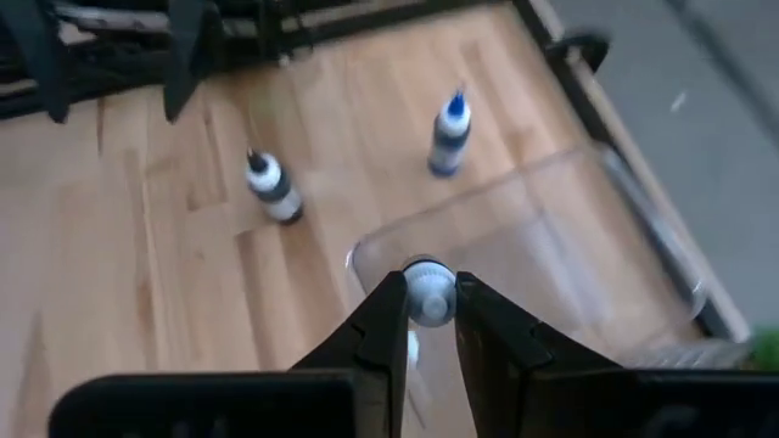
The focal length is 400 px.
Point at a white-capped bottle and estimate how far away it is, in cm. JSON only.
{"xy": [269, 181], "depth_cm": 33.2}
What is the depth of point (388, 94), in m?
0.472
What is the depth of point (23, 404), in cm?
34.9
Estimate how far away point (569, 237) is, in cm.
40.8
